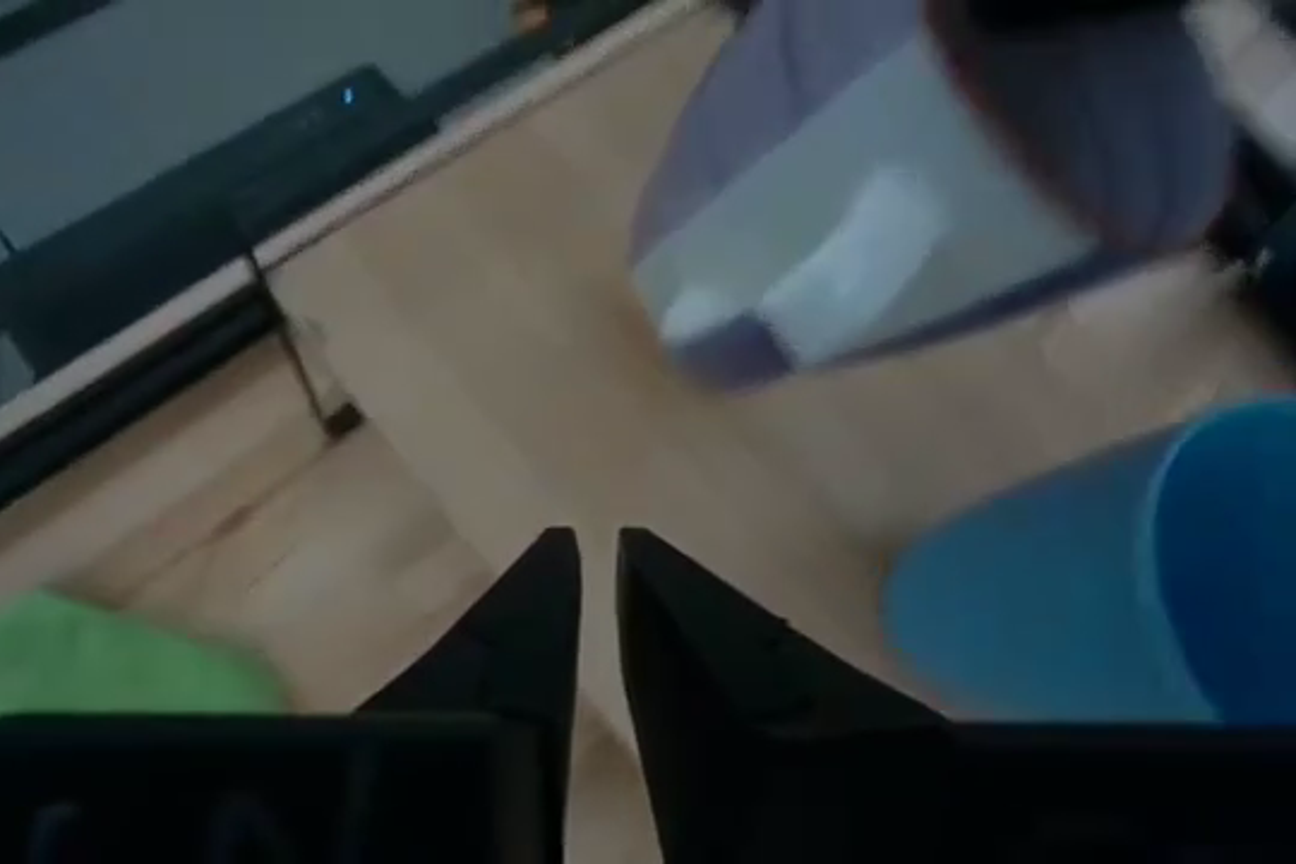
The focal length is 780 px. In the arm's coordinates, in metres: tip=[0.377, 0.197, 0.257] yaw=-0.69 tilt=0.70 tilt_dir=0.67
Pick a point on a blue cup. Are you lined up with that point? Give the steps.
Blue cup: pixel (1095, 603)
Going straight down, the gripper lands at: (509, 641)
Error right in the picture ≈ 0.100 m
Error up in the picture ≈ 0.000 m
Picture right, in the arm's axes = (cos(yaw), sin(yaw)) = (cos(-0.69), sin(-0.69)) = (0.771, -0.637)
Picture up, in the arm's axes = (-sin(yaw), cos(yaw)) = (0.637, 0.771)
Move = error right × picture right + error up × picture up = 0.100 × (0.771, -0.637) + 0.000 × (0.637, 0.771) = (0.077, -0.064) m
Goal = tip + move = (0.377, 0.197) + (0.077, -0.064) = (0.454, 0.133) m
Distance to move = √(0.077² + (-0.064)²) = 0.100 m
Lined up (within 0.02 m)? 0.100 ≥ 0.02, so no
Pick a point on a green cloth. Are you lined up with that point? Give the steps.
Green cloth: pixel (56, 656)
Going straight down, the gripper lands at: (509, 641)
Error right in the picture ≈ -0.170 m
Error up in the picture ≈ 0.003 m
Picture right, in the arm's axes = (cos(yaw), sin(yaw)) = (cos(-0.69), sin(-0.69)) = (0.771, -0.637)
Picture up, in the arm's axes = (-sin(yaw), cos(yaw)) = (0.637, 0.771)
Move = error right × picture right + error up × picture up = -0.170 × (0.771, -0.637) + 0.003 × (0.637, 0.771) = (-0.129, 0.111) m
Goal = tip + move = (0.377, 0.197) + (-0.129, 0.111) = (0.248, 0.308) m
Distance to move = √((-0.129)² + 0.111²) = 0.170 m
Lined up (within 0.02 m)? 0.170 ≥ 0.02, so no
